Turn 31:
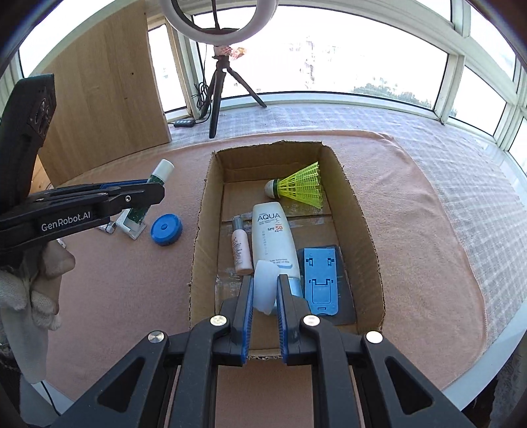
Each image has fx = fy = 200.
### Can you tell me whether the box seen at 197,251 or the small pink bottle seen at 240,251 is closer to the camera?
box

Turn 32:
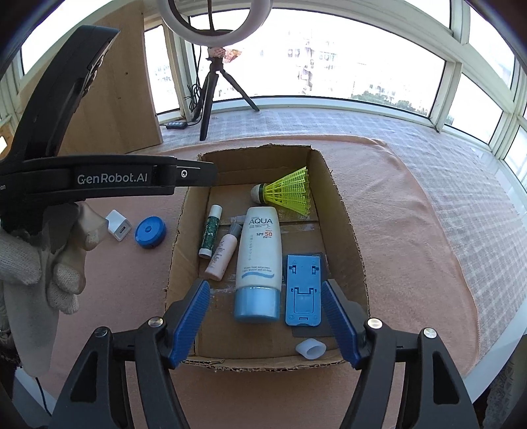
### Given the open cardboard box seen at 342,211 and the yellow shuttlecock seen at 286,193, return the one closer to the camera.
open cardboard box

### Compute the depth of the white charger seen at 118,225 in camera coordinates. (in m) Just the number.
0.253

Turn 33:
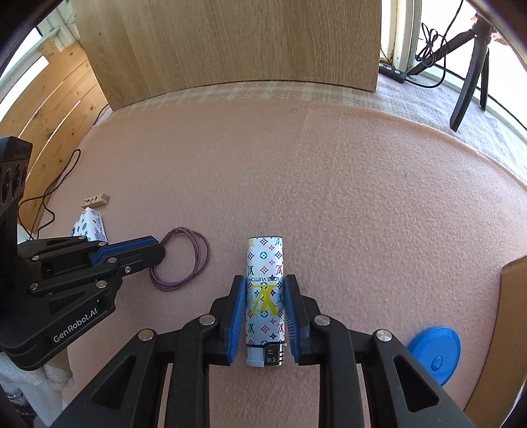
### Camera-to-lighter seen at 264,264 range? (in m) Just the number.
0.116

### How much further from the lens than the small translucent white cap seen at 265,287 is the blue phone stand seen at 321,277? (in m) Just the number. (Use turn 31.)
0.089

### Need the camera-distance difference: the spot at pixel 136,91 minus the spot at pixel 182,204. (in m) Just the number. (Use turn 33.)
0.132

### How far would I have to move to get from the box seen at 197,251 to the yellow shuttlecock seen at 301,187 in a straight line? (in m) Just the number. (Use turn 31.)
0.144

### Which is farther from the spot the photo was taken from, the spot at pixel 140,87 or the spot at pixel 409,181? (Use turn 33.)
spot at pixel 140,87

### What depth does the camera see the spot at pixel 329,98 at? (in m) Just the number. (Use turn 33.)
0.201

